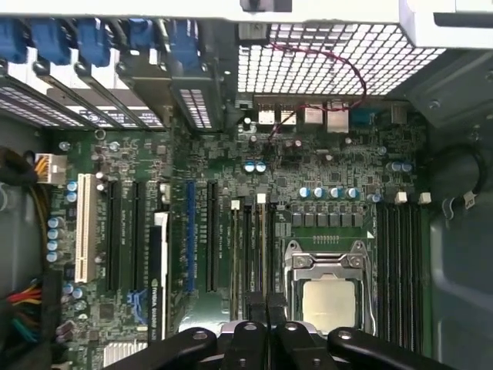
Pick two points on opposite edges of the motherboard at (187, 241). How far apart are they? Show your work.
Real size ≈ 31.3 cm
Edge pixels: (48, 249), (425, 229)
Size in the image = √((425 - 48)² + (249 - 229)²) = 378 px
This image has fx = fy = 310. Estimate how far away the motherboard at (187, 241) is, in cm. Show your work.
Distance from the camera = focal length · real size / size in the image = 310 · 31.3 / 378 = 25.7 cm
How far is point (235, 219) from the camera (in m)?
0.233
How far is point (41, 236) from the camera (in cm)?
24.9
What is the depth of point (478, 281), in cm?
21.0
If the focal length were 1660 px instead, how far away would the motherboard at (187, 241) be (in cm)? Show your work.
Distance from the camera = focal length · real size / size in the image = 1660 · 31.3 / 378 = 137.5 cm
